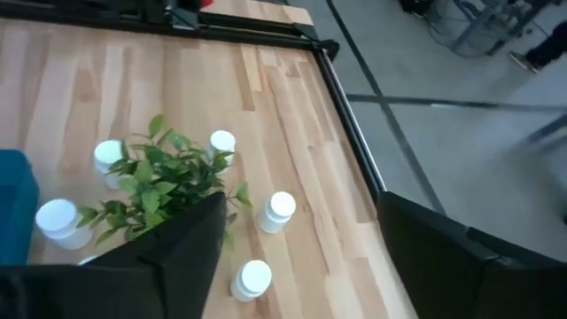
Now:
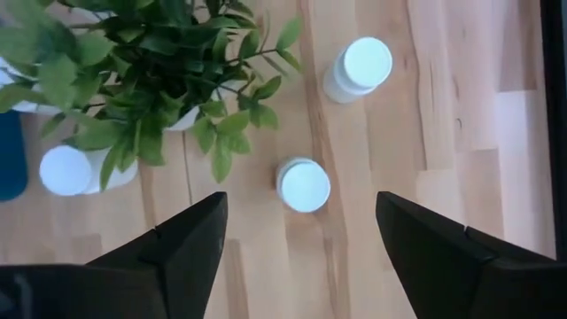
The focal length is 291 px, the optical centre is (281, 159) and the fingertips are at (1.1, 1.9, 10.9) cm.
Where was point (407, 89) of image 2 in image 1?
[308, 224]
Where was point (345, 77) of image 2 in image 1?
[272, 212]
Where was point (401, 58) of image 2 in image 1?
[301, 207]
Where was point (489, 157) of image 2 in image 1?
[364, 262]
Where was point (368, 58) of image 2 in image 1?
[283, 201]
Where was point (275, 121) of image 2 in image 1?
[232, 243]
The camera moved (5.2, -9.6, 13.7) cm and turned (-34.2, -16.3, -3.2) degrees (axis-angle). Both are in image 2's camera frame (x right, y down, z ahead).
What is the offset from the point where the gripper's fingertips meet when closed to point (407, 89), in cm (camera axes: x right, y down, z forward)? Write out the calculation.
In image 1: (308, 224)
Lens distortion: small
With the camera's turn undone = (308, 224) rotated by (34.2, 16.3, 3.2) degrees = (404, 45)
Disparity in y = 45 - 89 = -44 px
Pixels from centre = 45 - 159 = -114 px
Depth = (focal length × move down - pixels from centre × move ahead) / disparity = (291 × (-9.6) - (-114) × 13.7) / (-44) = (-2793.6 - (-1561.8)) / (-44) = -1231.8 / (-44) = 28.0 cm
Right of the camera ≈ 12.3 cm
Down from the camera ≈ -6.8 cm
Offset = (right, down, depth) - fingertips = (12.3, -6.8, 28.0) - (1.1, 1.9, 10.9) = (11.2, -8.7, 17.1) cm
Between the fingers? no
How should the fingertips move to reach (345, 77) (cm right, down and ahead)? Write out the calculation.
In image 1: (272, 212)
Lens distortion: small
With the camera's turn undone = (272, 212) rotated by (34.2, 16.3, 3.2) degrees = (364, 30)
Disparity in y = 30 - 77 = -47 px
Pixels from centre = 30 - 159 = -129 px
Depth = (focal length × move down - pixels from centre × move ahead) / disparity = (291 × (-9.6) - (-129) × 13.7) / (-47) = (-2793.6 - (-1767.3)) / (-47) = -1026.3 / (-47) = 21.8 cm
Right of the camera = (x - centre x) × depth / focal length = (345 - 281) × 21.8 / 291 = 4.8 cm
Down from the camera = (y - centre y) × depth / focal length = (77 - 159) × 21.8 / 291 = -6.1 cm
Offset = (right, down, depth) - fingertips = (4.8, -6.1, 21.8) - (1.1, 1.9, 10.9) = (3.7, -8.0, 10.9) cm
Between the fingers? no
